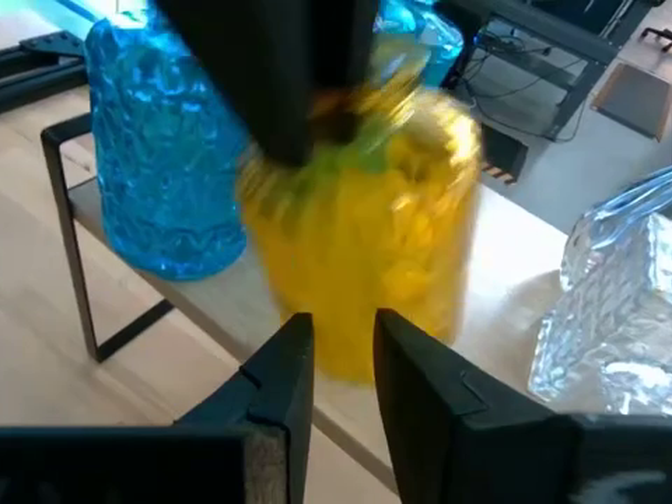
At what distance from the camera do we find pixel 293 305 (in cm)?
11.5

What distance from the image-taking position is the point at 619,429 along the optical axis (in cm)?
3.7

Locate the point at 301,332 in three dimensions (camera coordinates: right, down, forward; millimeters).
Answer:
(-7, 16, 92)

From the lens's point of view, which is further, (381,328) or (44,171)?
(44,171)

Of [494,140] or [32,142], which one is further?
[494,140]

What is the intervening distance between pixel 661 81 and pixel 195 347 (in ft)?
14.772

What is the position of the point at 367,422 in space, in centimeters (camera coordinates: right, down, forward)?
(1.1, 6.2, 16.6)

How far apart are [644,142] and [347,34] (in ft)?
12.205

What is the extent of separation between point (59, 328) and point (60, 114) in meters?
0.267

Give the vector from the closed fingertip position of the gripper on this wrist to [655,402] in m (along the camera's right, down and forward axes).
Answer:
(0.079, 0.020, 0.011)

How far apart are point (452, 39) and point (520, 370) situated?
16.7cm

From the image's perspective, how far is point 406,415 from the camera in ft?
0.262

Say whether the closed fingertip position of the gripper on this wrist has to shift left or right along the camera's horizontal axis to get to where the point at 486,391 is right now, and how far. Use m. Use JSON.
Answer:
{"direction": "right", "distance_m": 0.021}

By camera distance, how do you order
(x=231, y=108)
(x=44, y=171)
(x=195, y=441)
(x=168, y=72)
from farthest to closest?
(x=44, y=171)
(x=168, y=72)
(x=231, y=108)
(x=195, y=441)

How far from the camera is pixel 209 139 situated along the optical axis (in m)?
0.141

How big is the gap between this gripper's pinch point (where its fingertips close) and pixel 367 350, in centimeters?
1.1

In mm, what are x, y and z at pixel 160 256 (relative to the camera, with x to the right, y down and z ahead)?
(-68, 2, 172)

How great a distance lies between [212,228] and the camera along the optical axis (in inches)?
6.69

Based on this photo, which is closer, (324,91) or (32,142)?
(324,91)

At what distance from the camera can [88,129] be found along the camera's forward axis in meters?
0.178

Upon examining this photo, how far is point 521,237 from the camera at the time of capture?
27.1cm

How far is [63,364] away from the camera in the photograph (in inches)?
11.22

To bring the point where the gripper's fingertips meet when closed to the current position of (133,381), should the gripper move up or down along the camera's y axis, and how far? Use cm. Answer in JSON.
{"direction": "down", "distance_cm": 6.8}

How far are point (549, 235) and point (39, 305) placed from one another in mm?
342

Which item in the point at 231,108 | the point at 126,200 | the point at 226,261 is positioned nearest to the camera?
the point at 231,108

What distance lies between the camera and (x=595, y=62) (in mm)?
2521

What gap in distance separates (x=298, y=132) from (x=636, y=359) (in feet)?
0.484
